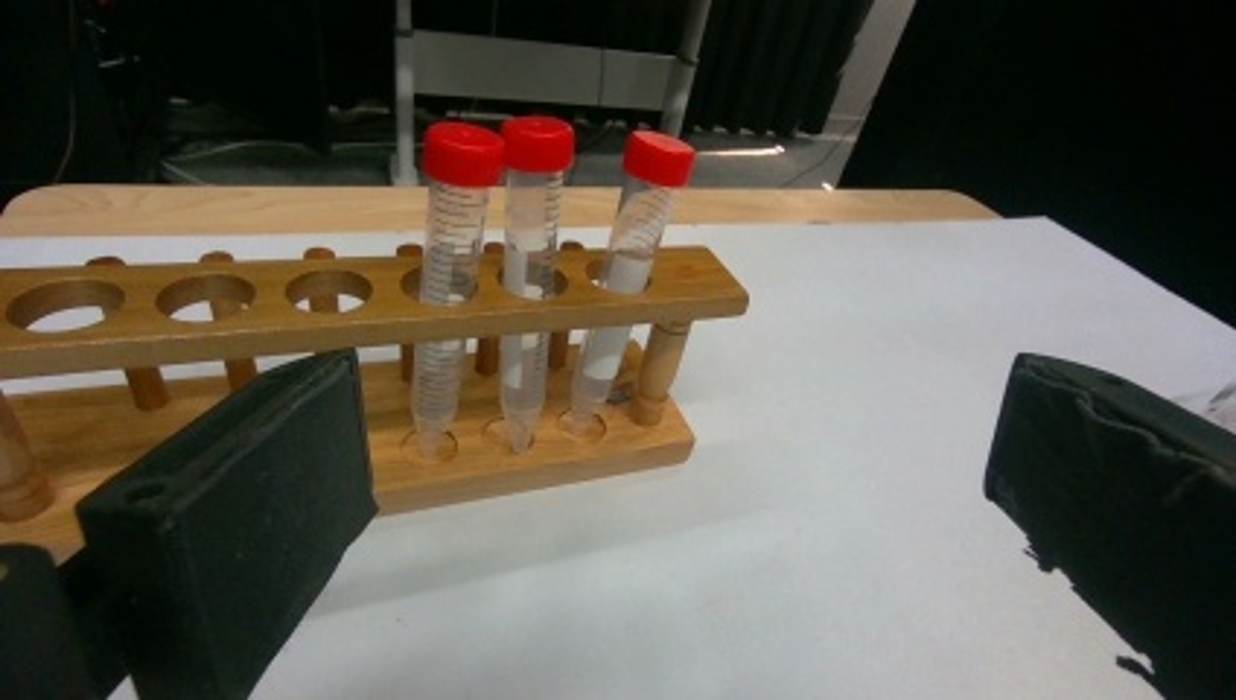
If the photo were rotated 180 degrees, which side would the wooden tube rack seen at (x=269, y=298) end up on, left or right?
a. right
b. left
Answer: a
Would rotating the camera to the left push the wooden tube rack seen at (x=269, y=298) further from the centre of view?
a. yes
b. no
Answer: b
